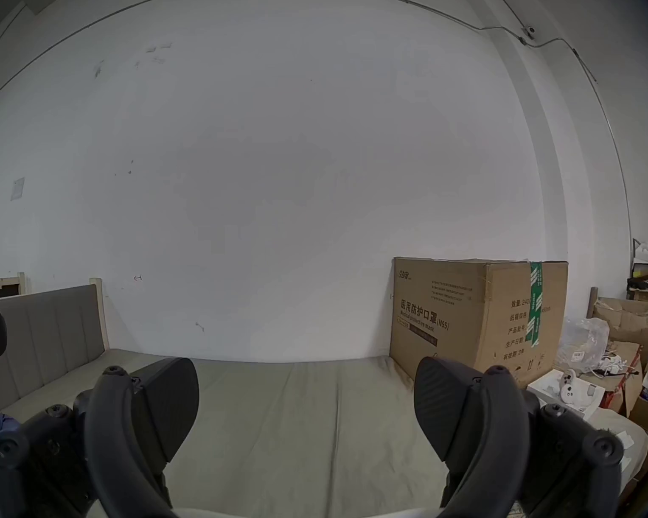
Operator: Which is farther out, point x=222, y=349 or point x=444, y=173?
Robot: point x=444, y=173
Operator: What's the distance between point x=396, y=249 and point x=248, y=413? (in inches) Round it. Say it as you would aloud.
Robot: thirty-seven inches
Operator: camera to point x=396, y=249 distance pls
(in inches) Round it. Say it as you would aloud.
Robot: forty-five inches
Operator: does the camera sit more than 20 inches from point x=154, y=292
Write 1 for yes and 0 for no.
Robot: 1
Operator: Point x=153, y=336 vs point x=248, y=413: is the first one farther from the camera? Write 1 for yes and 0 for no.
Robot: 1
